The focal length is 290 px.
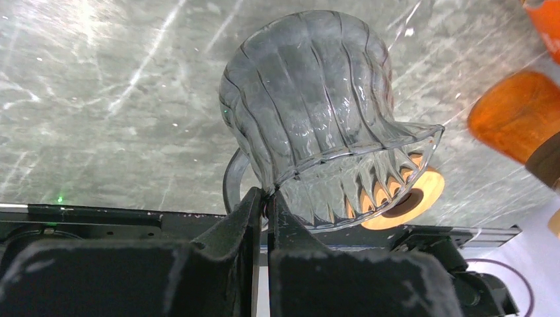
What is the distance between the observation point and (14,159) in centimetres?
22.6

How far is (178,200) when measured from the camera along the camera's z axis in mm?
306

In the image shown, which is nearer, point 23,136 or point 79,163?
point 23,136

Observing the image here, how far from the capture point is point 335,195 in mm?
162

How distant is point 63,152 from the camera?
0.761 feet

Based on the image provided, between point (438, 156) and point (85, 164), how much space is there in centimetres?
39.5

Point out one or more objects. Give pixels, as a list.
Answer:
- ribbed glass cone (310, 99)

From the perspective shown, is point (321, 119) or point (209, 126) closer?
point (321, 119)

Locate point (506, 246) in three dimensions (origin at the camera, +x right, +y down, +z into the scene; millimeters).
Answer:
(566, 215, 703)

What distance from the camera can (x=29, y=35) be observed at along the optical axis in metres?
0.171

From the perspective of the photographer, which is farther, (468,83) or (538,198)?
(538,198)

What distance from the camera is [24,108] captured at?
200mm

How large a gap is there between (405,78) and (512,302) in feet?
1.495

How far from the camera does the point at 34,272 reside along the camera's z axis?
0.032 m

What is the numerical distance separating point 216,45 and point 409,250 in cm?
51.0

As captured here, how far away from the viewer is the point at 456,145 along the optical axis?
36.3cm

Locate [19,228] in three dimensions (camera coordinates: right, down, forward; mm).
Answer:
(-237, 63, 258)

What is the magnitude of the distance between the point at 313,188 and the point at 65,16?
0.590ft
